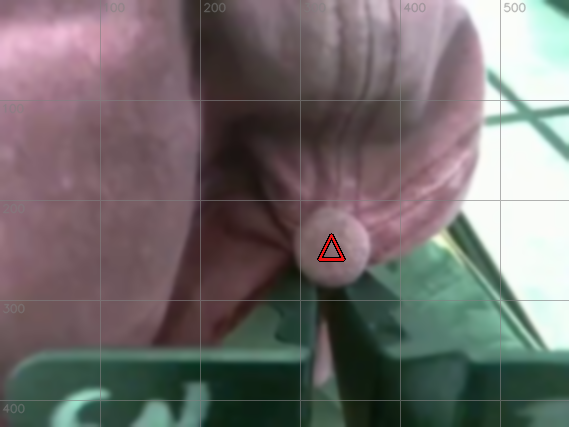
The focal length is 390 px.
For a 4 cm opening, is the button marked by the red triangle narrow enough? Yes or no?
Yes
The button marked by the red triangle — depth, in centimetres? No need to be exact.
9
